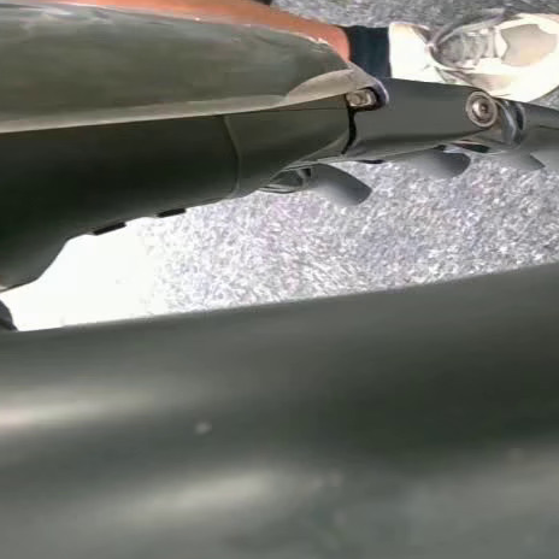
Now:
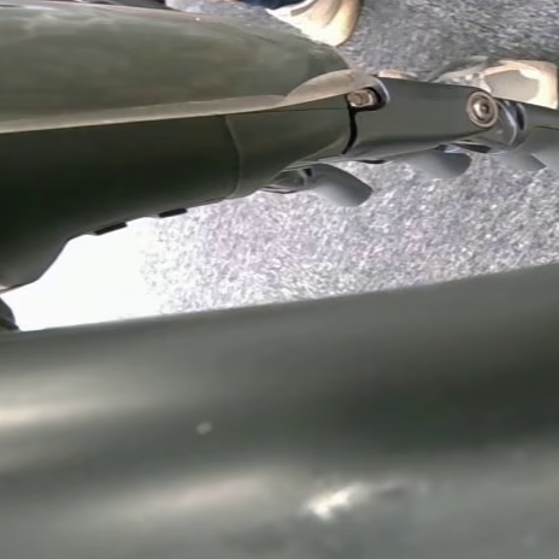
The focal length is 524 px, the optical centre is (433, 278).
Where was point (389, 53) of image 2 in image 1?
[399, 6]
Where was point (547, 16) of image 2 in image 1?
out of view
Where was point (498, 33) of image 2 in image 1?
out of view
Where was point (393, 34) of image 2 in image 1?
out of view
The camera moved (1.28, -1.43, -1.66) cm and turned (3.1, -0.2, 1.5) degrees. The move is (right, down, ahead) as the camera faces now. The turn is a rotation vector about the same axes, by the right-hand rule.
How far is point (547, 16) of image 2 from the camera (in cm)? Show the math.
Match in image 1: out of view, so can't triangulate
Depth by eye ≈ 69.9 cm
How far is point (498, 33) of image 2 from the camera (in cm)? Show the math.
Match in image 1: out of view, so can't triangulate
Depth by eye ≈ 74.9 cm
